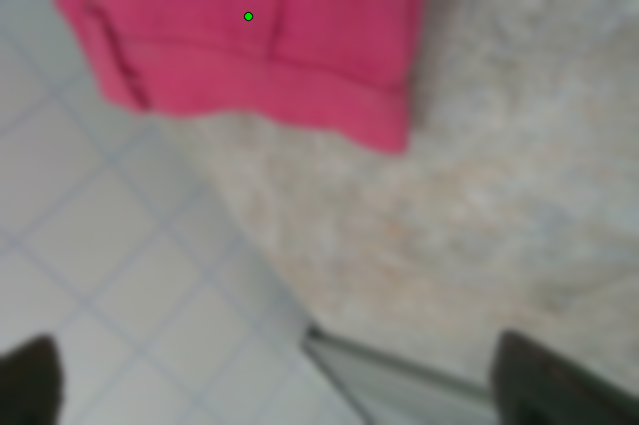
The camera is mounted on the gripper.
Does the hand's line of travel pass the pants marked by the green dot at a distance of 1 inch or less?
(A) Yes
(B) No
(B) No
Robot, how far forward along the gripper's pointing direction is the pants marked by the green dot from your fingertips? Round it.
4 inches.
